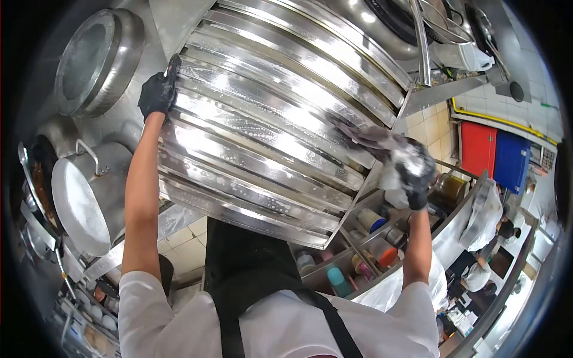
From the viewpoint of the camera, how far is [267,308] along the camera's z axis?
205mm

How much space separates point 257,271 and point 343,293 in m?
0.693

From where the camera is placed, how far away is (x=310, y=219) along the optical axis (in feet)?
1.749

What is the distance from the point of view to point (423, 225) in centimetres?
31.9

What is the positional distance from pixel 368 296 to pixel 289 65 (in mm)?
968

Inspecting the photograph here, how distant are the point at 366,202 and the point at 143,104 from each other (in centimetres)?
161.3

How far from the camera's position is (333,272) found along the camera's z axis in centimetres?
102.9

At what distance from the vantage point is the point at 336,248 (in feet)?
5.281

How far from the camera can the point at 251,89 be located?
0.367m

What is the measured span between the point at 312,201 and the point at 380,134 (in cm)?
26.9

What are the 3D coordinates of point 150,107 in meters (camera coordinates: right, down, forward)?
(-0.295, -0.163, 0.277)

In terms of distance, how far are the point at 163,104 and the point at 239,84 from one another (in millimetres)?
176

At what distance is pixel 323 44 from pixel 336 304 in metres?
0.571

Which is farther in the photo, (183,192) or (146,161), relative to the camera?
(183,192)

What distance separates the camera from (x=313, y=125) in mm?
432

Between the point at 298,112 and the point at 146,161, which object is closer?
the point at 146,161

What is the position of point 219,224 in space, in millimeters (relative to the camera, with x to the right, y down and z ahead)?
(-256, 144, 619)

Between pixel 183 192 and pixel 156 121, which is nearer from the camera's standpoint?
pixel 156 121

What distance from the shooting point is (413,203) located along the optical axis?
0.319 metres

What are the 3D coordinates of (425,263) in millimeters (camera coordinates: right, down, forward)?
(320, 185, 314)

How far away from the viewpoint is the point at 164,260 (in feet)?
4.496
